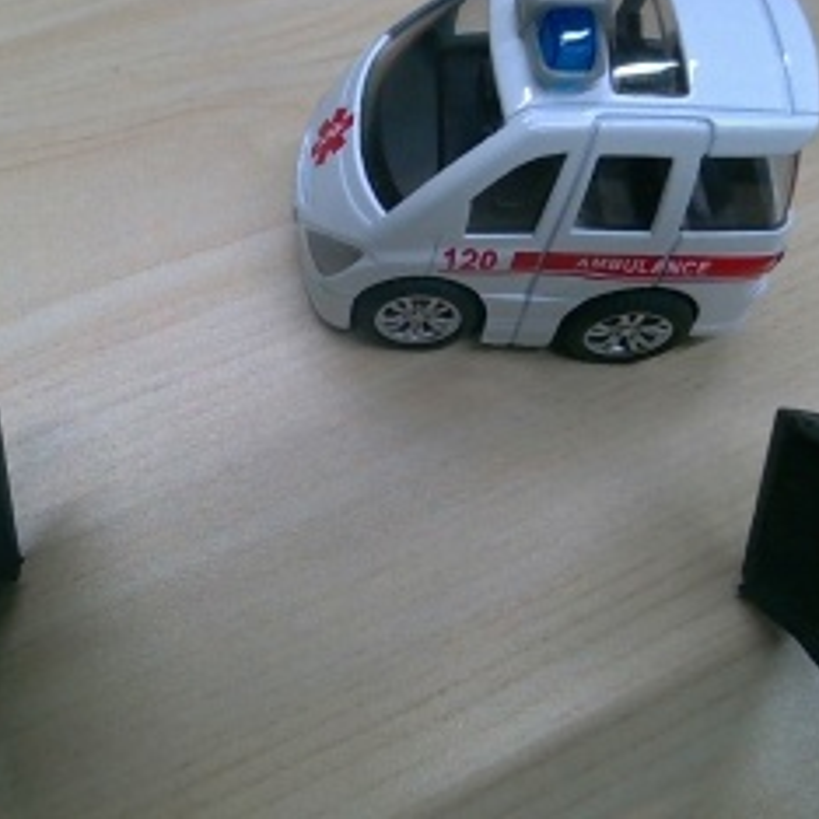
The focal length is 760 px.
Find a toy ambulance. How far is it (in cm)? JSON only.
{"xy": [561, 166], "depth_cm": 8.2}
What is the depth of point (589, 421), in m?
0.10
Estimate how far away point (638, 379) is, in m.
0.11
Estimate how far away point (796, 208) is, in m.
0.12
